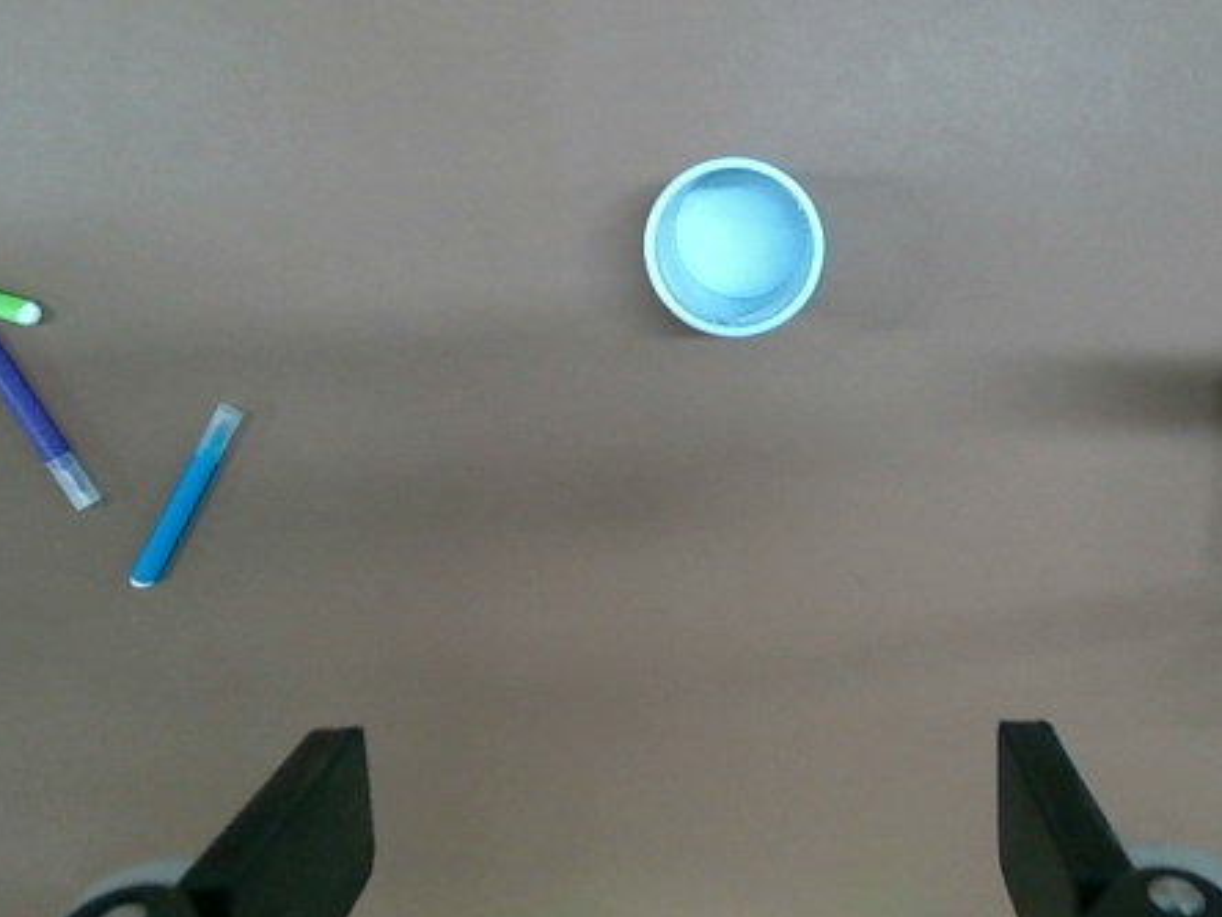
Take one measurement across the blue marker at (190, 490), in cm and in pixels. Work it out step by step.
True size ≈ 13.1 cm
Edges: (138, 589), (233, 409)
Size in pixels = √((233 − 138)² + (589 − 409)²) = 204 px
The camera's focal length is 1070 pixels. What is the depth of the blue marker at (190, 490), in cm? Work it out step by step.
Depth = focal length × true size / size in pixels = 1070 × 13.1 / 204 = 68.7 cm
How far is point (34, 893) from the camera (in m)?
0.72
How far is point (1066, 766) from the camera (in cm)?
13.1
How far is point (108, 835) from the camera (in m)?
0.71
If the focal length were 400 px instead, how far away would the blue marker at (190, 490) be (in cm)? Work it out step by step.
Depth = focal length × true size / size in pixels = 400 × 13.1 / 204 = 25.7 cm
